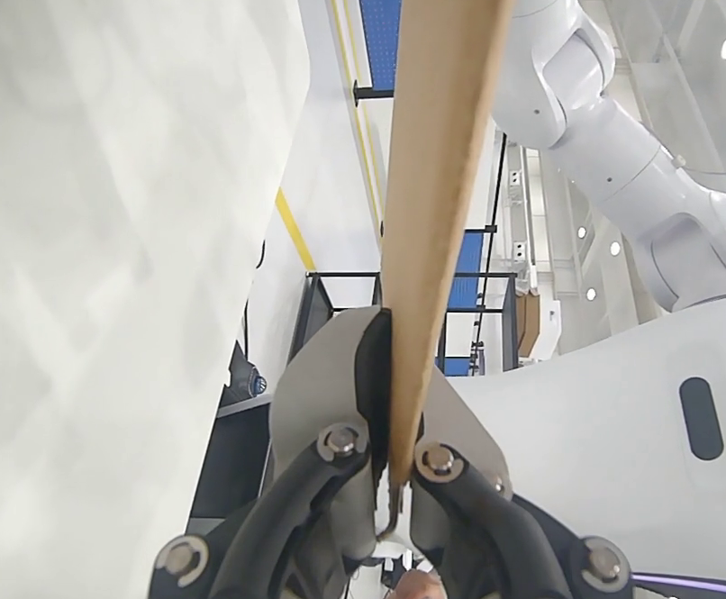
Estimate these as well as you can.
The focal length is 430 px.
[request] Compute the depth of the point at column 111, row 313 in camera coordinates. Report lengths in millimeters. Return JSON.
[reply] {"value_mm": 247}
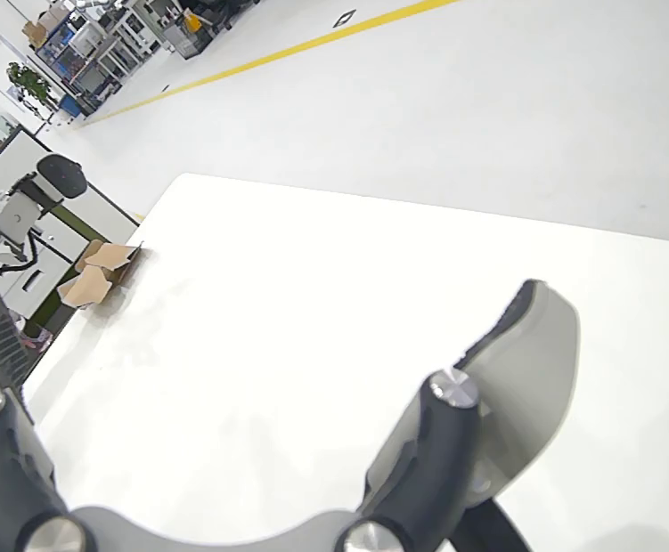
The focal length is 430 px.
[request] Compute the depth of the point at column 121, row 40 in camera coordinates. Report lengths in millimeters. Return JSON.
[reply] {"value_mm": 4255}
